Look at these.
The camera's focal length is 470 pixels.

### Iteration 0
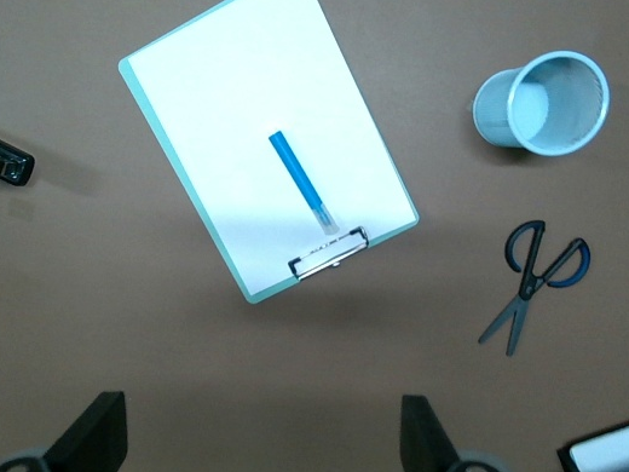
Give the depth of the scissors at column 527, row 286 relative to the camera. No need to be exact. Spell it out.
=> Five hundred forty-six millimetres

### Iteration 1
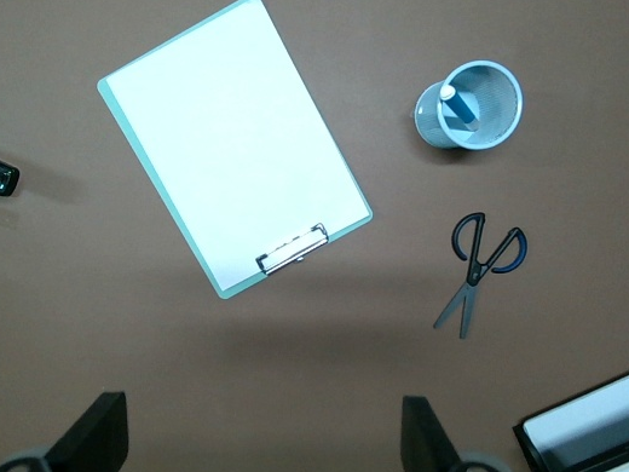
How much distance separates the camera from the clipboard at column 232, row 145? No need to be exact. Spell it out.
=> Five hundred seventy-three millimetres

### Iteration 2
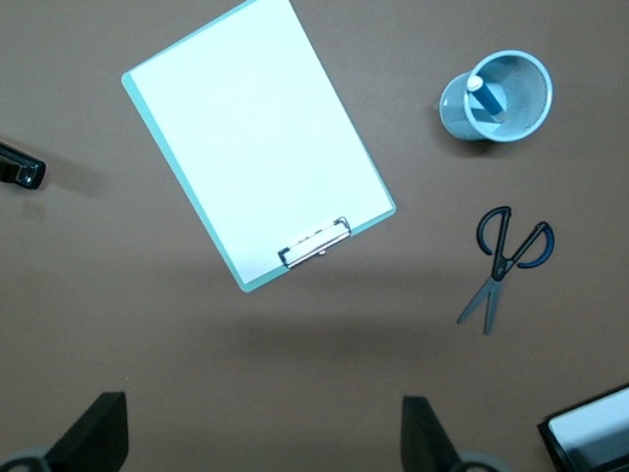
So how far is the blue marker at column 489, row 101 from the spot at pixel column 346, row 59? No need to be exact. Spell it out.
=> One hundred seventy-three millimetres
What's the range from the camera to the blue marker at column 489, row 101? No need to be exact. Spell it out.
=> Five hundred millimetres
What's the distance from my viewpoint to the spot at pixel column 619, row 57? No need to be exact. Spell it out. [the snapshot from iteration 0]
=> Five hundred three millimetres
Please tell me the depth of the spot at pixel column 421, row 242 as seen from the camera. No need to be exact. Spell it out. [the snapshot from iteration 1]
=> Five hundred ninety-eight millimetres
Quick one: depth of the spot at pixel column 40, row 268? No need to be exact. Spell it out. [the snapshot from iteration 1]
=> Five hundred eighty-one millimetres
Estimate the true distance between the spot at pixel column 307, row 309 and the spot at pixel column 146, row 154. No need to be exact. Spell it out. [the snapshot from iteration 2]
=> Two hundred eighty-one millimetres
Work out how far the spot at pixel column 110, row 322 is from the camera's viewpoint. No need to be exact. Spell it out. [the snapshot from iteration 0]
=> Five hundred fifty-nine millimetres
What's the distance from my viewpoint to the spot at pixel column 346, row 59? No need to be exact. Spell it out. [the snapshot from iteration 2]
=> Five hundred sixty-three millimetres
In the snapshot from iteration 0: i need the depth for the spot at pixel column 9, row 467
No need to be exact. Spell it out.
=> One hundred three millimetres
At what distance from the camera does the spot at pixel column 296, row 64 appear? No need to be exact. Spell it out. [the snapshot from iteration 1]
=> Five hundred sixty-six millimetres
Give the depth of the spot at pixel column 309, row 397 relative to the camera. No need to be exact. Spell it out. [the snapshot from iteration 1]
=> Six hundred sixteen millimetres
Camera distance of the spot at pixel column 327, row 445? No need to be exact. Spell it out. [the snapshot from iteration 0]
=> Five hundred eighty-nine millimetres
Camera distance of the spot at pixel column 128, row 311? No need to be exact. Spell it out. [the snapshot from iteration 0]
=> Five hundred fifty-six millimetres
